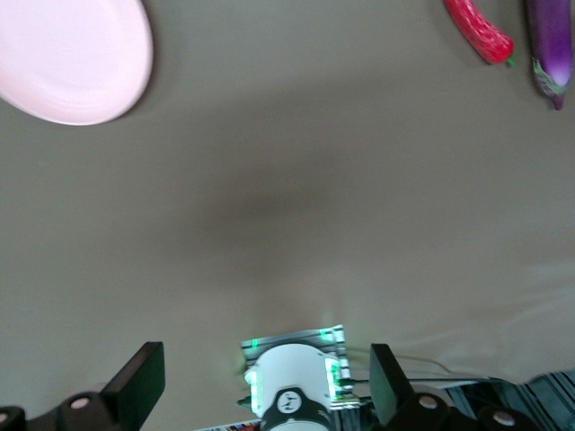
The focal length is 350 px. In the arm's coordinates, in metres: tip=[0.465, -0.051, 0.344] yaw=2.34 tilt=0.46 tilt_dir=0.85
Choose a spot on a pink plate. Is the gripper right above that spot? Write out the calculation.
Pink plate: pixel (76, 56)
Where the gripper would land: (270, 130)
Gap right in the image: about -0.219 m
Gap up in the image: about 0.096 m
Image right, in the arm's axes = (cos(yaw), sin(yaw)) = (cos(2.34), sin(2.34)) = (-0.696, 0.718)
Image up, in the arm's axes = (-sin(yaw), cos(yaw)) = (-0.718, -0.696)
Move = gap right * image right + gap up * image up = -0.219 * (-0.696, 0.718) + 0.096 * (-0.718, -0.696) = (0.083, -0.224) m
Target = tip + move = (0.465, -0.051) + (0.083, -0.224) = (0.548, -0.275) m
Length of the move = sqrt(0.083^2 + (-0.224)^2) = 0.239 m
Lined up (within 0.02 m)? 0.239 >= 0.02, so no
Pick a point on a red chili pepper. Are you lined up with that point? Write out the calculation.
Red chili pepper: pixel (494, 45)
Where the gripper would land: (270, 130)
Gap right in the image: about 0.265 m
Gap up in the image: about 0.100 m
Image right, in the arm's axes = (cos(yaw), sin(yaw)) = (cos(2.34), sin(2.34)) = (-0.696, 0.718)
Image up, in the arm's axes = (-sin(yaw), cos(yaw)) = (-0.718, -0.696)
Move = gap right * image right + gap up * image up = 0.265 * (-0.696, 0.718) + 0.100 * (-0.718, -0.696) = (-0.256, 0.121) m
Target = tip + move = (0.465, -0.051) + (-0.256, 0.121) = (0.209, 0.070) m
Length of the move = sqrt((-0.256)^2 + 0.121^2) = 0.283 m
Lined up (within 0.02 m)? 0.283 >= 0.02, so no
